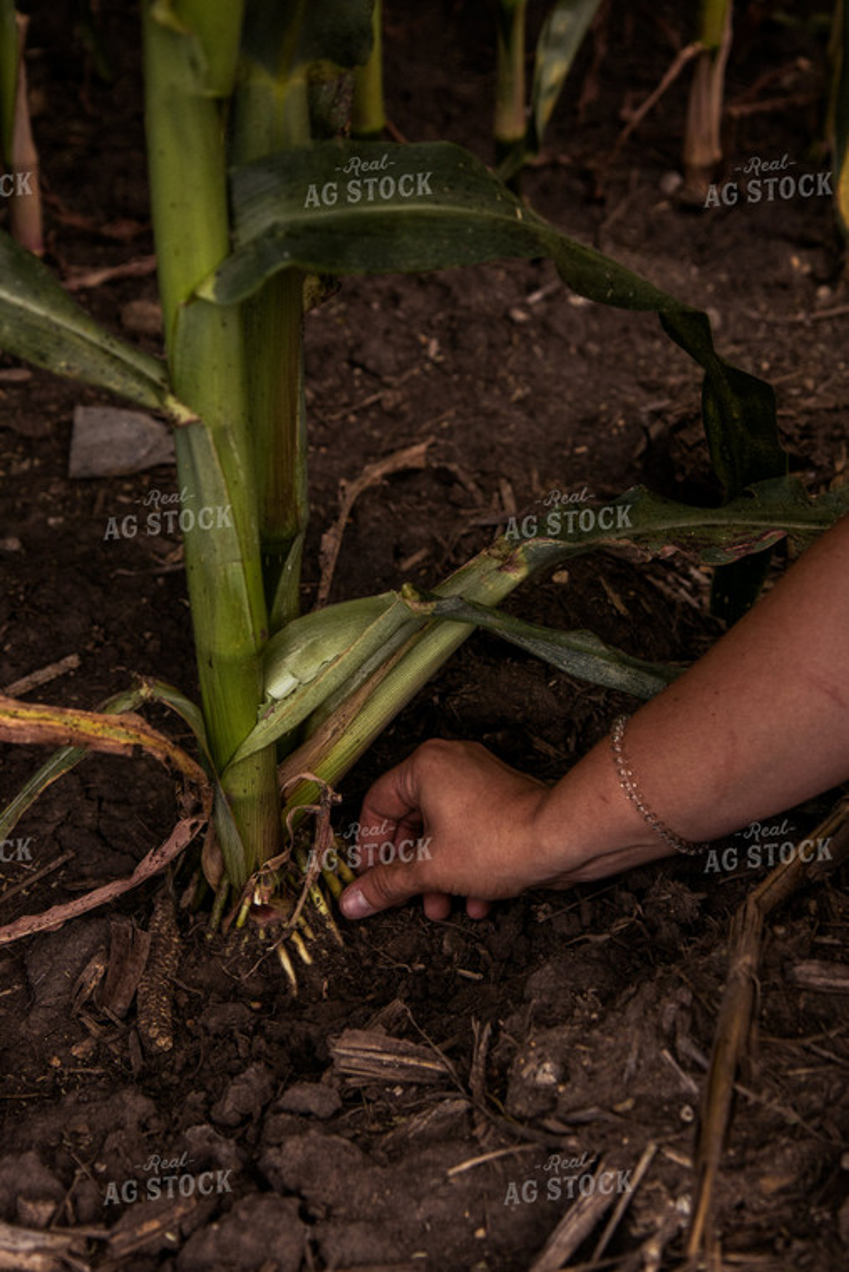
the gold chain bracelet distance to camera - 87 cm
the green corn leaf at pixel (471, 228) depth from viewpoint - 83 cm
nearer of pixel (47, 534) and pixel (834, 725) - pixel (834, 725)
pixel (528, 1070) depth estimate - 84 cm
